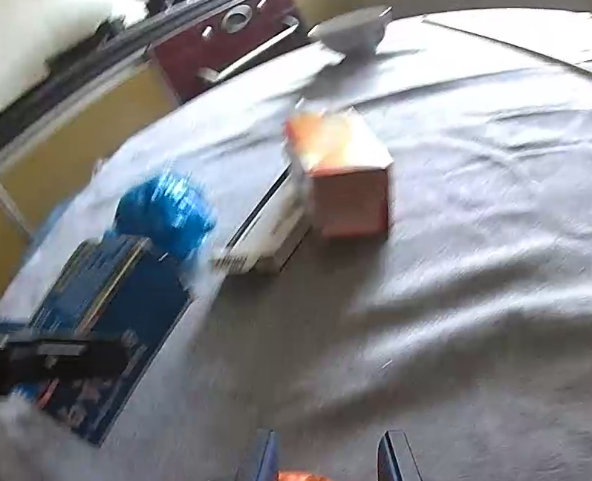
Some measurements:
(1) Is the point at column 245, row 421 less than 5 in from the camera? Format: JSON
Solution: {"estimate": false}
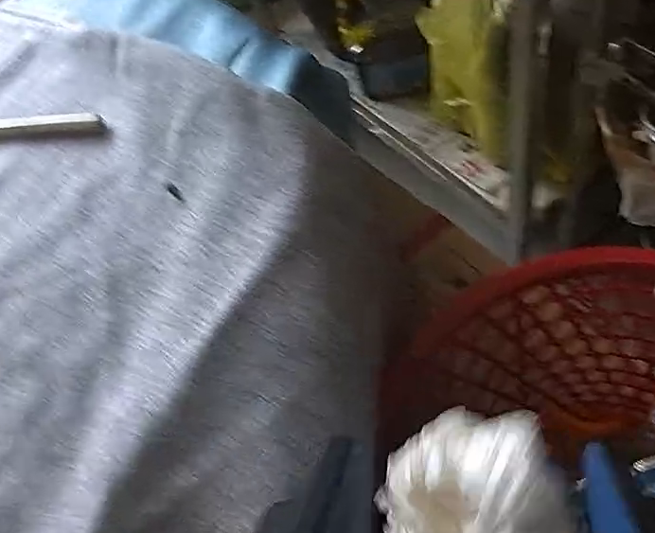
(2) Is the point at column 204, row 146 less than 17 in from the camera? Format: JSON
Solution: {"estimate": true}
